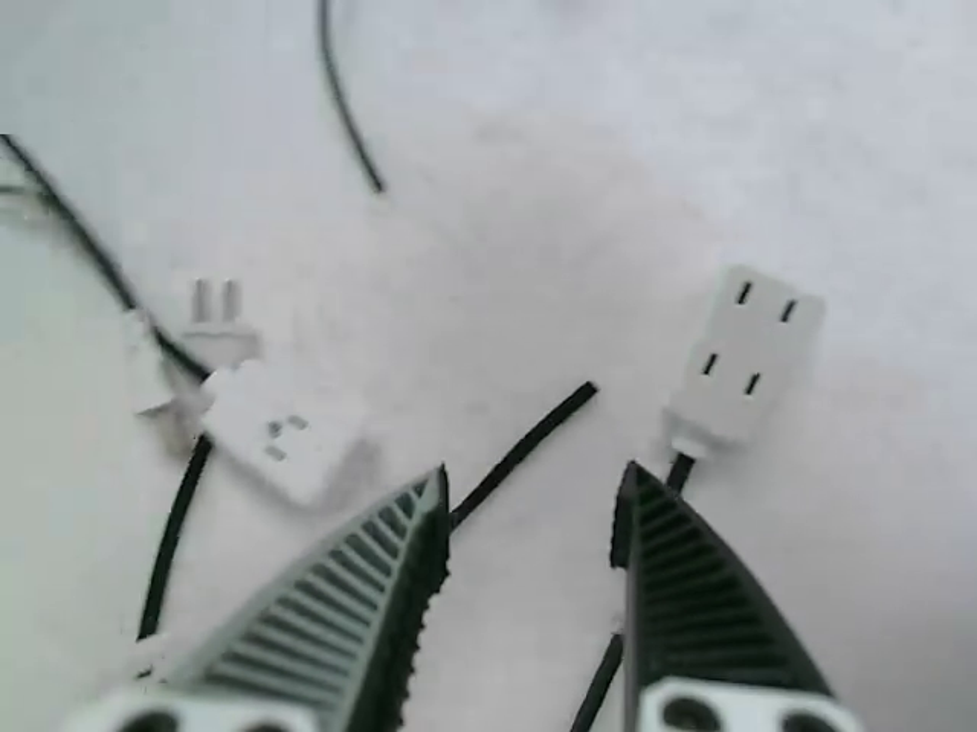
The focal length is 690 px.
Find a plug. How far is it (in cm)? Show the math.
Pixel: (765, 324)
Edges: (706, 455), (781, 281)
Apparent span = √((781 - 706)² + (455 - 281)²) = 189 px
Actual span ≈ 5.2 cm
Distance from the camera = focal length · actual span / apparent span = 690 · 5.2 / 189 = 19.0 cm
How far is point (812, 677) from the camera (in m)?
0.086
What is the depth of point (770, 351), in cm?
19.0
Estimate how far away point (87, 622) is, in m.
0.221
